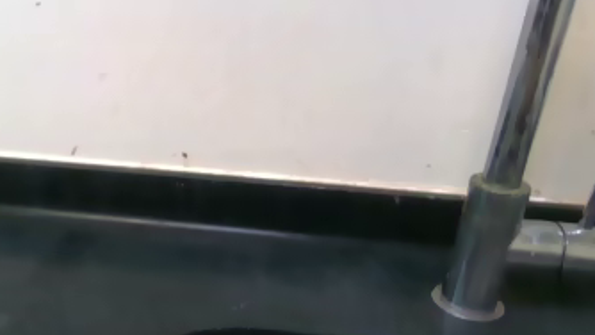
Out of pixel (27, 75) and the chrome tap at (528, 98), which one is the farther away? pixel (27, 75)
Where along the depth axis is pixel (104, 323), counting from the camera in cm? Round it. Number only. 36
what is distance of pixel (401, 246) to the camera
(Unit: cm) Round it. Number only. 50
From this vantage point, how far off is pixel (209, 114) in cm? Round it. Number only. 48
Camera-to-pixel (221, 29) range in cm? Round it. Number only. 46
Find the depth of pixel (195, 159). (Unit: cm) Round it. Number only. 50
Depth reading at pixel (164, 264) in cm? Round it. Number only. 43
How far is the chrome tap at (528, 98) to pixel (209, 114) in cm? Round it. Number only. 23
